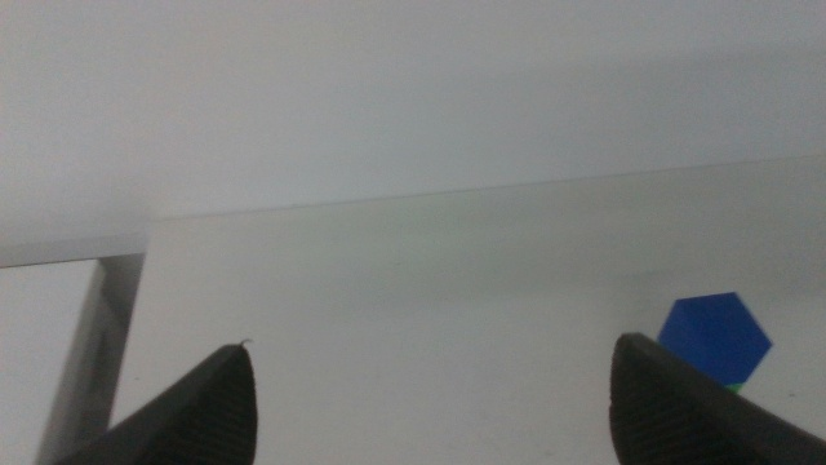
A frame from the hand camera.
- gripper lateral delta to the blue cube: 21 centimeters to the right.
